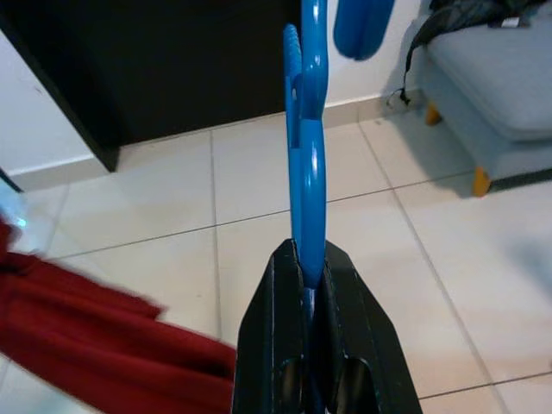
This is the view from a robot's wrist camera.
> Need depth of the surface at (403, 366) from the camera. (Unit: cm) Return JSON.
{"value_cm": 6.5}
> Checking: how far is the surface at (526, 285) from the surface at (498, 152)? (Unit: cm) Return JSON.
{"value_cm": 32.2}
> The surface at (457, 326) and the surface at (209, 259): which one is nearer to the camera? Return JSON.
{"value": "surface at (457, 326)"}
